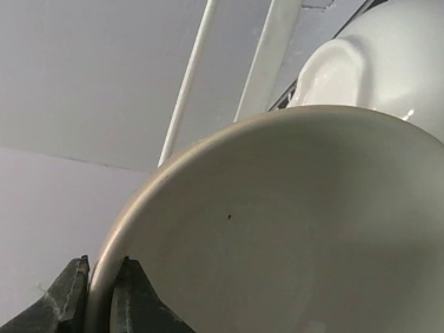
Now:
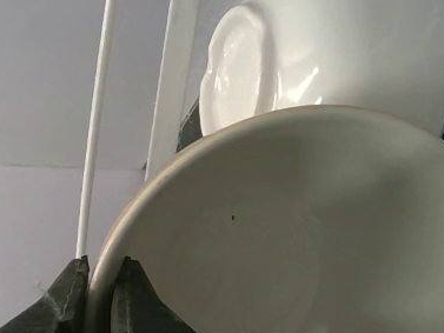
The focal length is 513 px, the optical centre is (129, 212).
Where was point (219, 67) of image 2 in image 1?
[307, 95]
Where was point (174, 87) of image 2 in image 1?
[256, 107]
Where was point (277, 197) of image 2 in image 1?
[358, 227]
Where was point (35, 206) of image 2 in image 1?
[85, 201]
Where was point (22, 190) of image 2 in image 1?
[75, 184]
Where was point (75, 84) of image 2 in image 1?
[144, 88]
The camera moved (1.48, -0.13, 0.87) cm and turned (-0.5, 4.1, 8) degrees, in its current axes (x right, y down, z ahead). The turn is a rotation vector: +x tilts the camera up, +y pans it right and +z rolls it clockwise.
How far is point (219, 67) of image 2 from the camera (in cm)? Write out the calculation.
Match in image 1: (307, 95)
Lens distortion: small
Corrected for the turn = (307, 95) rotated by (0.5, -4.1, -8) degrees = (249, 72)
Parallax in x = 249 − 219 = 30 px
Pixels from centre = 249 − 129 = 120 px
Depth = (focal length × move right − pixels from centre × move ahead) ÷ parallax = (513 × 1.48 − 120 × 0.87) ÷ 30 = (759.24 − 104.4) ÷ 30 = 654.84 ÷ 30 = 21.8 cm
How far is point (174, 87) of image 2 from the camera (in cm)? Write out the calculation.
Match in image 1: (256, 107)
Lens distortion: small
Corrected for the turn = (256, 107) rotated by (0.5, -4.1, -8) degrees = (202, 90)
Parallax in x = 202 − 174 = 28 px
Pixels from centre = 202 − 129 = 73 px
Depth = (focal length × move right − pixels from centre × move ahead) ÷ parallax = (513 × 1.48 − 73 × 0.87) ÷ 28 = (759.24 − 63.51) ÷ 28 = 695.73 ÷ 28 = 24.8 cm
